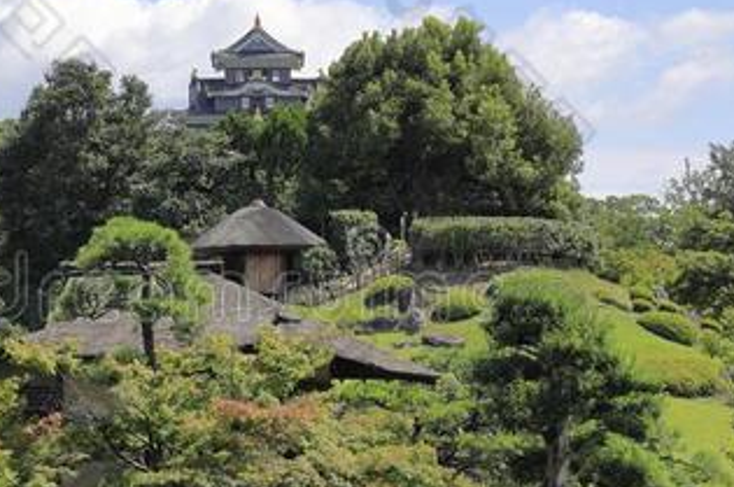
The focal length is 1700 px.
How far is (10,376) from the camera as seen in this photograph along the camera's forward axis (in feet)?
85.5

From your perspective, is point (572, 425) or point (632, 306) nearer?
point (572, 425)

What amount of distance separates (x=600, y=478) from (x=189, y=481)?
778 centimetres

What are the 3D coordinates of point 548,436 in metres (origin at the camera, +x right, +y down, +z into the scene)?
(2.74, 2.92, 25.89)

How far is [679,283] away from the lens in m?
53.0

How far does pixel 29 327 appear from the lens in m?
50.3

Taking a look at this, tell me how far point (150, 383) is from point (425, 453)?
145 inches

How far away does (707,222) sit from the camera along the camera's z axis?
54745 millimetres

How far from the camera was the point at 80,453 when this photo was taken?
73.6 feet

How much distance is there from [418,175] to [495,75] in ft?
13.6

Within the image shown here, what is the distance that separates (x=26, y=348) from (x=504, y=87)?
114 ft

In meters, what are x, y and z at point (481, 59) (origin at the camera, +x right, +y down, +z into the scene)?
(3.71, -6.00, 55.80)

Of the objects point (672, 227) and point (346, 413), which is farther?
point (672, 227)

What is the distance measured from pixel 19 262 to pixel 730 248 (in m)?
22.4

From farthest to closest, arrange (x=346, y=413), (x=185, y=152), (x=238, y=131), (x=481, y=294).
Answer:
(x=238, y=131) → (x=185, y=152) → (x=481, y=294) → (x=346, y=413)

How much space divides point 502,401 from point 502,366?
1.73ft

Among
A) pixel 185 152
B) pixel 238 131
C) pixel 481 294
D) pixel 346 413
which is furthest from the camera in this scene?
pixel 238 131

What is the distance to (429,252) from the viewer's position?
50292 millimetres

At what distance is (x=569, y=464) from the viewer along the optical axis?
26051 millimetres

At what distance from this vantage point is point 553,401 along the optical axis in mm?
25413

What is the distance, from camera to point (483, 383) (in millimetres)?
25997

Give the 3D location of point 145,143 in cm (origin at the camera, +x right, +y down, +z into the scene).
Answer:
(-711, -322, 5442)
